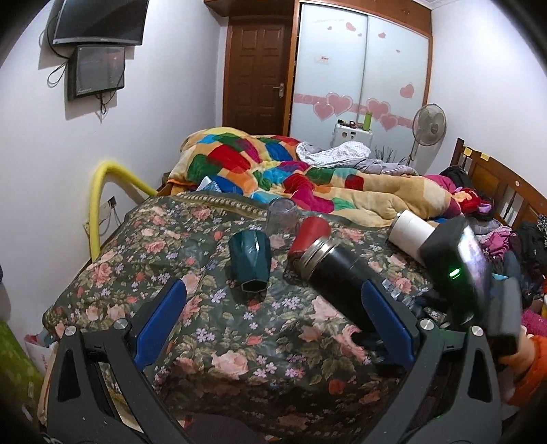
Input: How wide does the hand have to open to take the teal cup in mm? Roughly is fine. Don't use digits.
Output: sixty-five millimetres
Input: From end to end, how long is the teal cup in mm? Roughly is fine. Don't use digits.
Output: one hundred one millimetres
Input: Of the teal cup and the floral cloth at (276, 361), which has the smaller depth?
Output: the floral cloth
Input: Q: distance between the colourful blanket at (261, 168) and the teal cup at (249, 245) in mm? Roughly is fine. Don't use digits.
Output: six hundred forty-three millimetres
